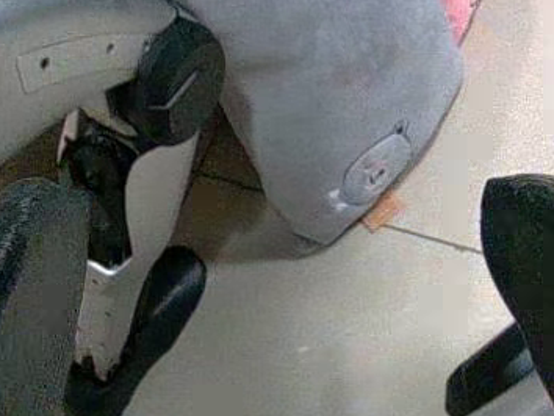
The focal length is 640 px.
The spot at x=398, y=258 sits 0.619 m from the camera.
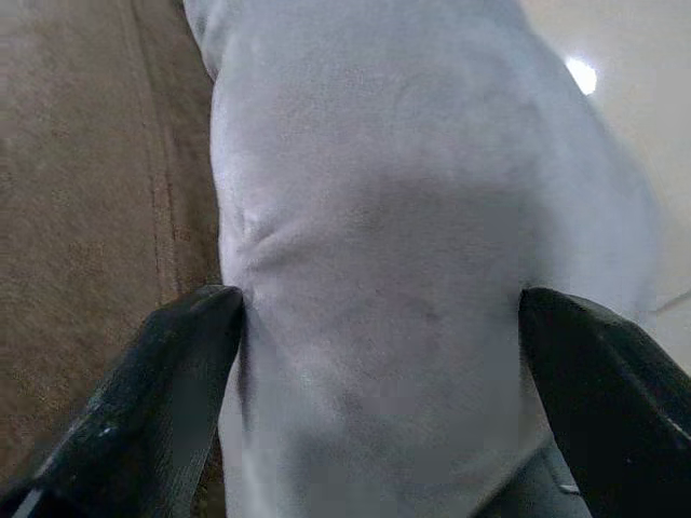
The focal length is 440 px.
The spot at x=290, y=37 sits 0.117 m from the camera.
